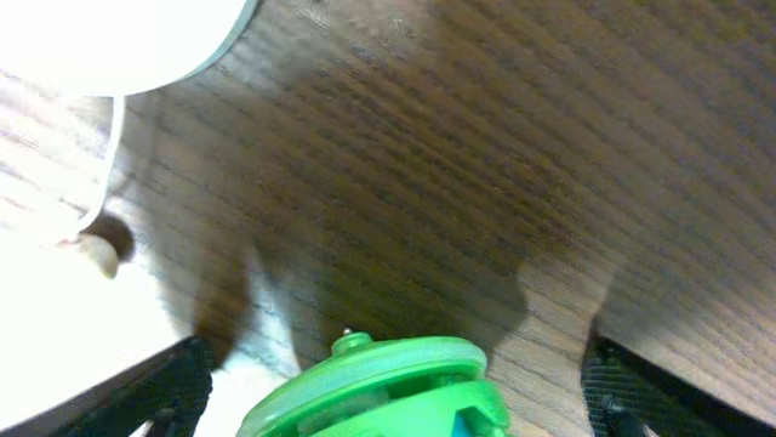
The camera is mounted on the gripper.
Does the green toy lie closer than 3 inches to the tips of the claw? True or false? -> True.
